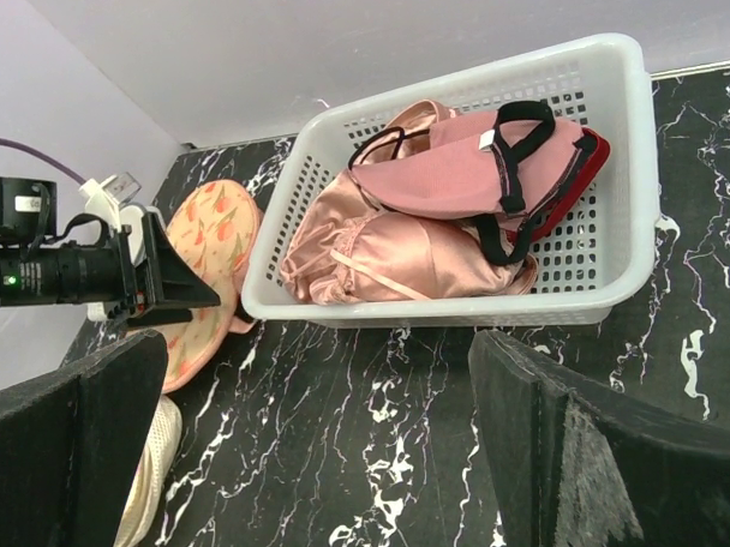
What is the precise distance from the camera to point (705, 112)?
0.483m

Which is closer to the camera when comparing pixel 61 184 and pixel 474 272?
pixel 474 272

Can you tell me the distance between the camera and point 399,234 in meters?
0.424

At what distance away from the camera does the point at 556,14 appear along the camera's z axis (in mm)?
536

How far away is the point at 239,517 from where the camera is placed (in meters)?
0.489

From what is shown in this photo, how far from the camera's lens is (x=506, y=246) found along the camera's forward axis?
441 millimetres

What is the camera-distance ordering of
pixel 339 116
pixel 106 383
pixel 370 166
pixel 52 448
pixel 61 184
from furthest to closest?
1. pixel 61 184
2. pixel 339 116
3. pixel 370 166
4. pixel 106 383
5. pixel 52 448

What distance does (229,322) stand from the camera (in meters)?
0.596

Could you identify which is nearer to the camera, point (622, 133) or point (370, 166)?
point (622, 133)

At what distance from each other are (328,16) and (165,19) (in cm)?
25.4

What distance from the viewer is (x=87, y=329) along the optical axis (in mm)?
801

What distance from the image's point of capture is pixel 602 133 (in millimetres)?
473

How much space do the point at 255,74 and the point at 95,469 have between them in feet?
2.411

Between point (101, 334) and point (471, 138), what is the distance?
0.614 m

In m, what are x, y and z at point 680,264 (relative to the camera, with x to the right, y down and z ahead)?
(0.251, -0.007, 0.422)

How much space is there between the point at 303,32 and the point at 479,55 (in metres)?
0.223

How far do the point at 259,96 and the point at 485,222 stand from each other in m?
0.481

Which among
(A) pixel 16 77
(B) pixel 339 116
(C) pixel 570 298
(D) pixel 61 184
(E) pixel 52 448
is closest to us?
(E) pixel 52 448

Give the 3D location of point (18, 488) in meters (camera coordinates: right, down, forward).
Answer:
(-0.053, 0.033, 0.076)

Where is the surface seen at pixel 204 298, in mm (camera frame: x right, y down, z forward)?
(-172, 26, 551)

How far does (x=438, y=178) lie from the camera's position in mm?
465

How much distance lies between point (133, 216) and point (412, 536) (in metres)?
0.398

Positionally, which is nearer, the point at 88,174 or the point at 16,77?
the point at 16,77
